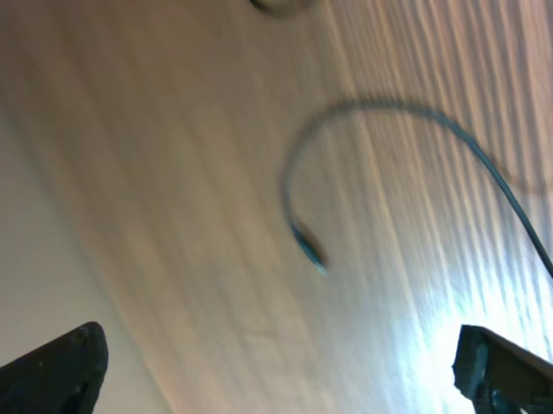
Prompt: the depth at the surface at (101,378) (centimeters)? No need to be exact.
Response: 9 cm

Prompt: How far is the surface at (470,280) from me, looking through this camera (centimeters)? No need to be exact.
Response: 28 cm

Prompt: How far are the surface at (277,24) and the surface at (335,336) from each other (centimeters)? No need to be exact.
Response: 29 cm

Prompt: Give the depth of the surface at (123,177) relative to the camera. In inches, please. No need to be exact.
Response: 18 in

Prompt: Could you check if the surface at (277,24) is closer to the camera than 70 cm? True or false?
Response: true

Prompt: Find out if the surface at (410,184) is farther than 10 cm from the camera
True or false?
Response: true

